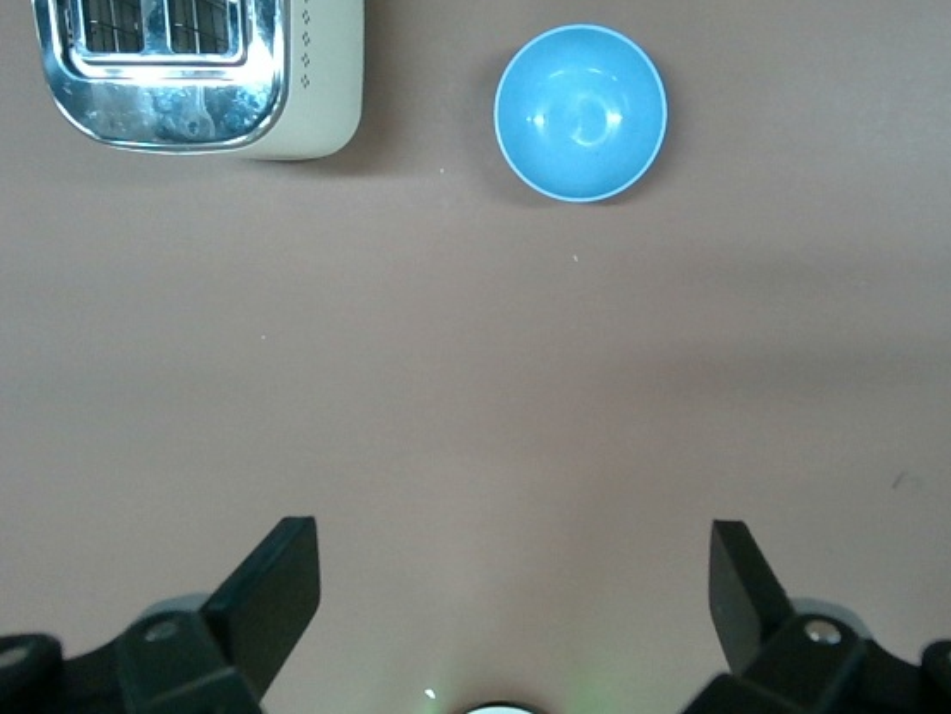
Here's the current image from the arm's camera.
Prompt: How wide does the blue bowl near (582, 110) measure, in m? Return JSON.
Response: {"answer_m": 0.136}

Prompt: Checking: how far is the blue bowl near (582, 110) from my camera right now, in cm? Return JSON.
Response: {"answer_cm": 56.0}

